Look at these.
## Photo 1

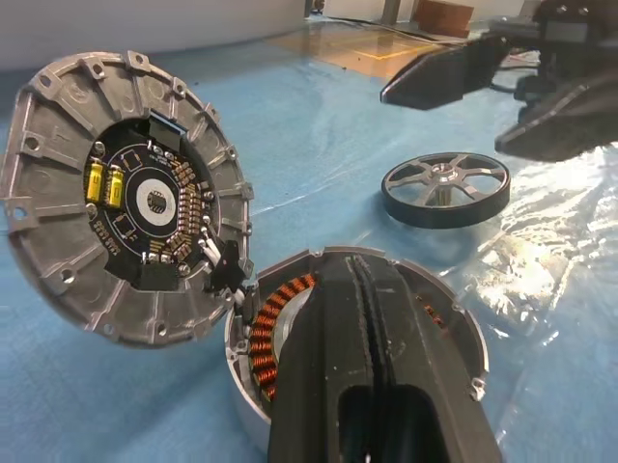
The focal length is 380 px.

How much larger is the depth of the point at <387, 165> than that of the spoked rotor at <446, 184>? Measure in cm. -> 8.7 centimeters.
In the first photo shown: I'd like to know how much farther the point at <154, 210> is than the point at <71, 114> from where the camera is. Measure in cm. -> 2.5 centimeters.
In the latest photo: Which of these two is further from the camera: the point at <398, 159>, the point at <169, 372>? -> The point at <398, 159>.
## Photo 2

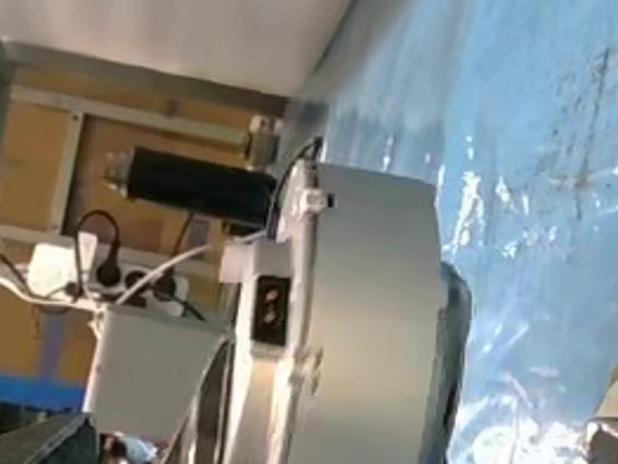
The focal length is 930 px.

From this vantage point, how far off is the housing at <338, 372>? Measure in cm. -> 14.3 centimeters.
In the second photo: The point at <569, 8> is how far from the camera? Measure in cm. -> 35.0 centimeters.
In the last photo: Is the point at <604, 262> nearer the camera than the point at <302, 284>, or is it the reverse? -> The point at <302, 284>.
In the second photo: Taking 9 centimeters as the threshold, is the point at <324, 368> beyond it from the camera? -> Yes.
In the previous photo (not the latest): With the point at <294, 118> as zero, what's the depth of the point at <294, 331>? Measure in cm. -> -33.3 centimeters.
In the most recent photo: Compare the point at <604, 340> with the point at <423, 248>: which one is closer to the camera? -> The point at <423, 248>.
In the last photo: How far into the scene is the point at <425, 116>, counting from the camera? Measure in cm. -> 54.0 centimeters.
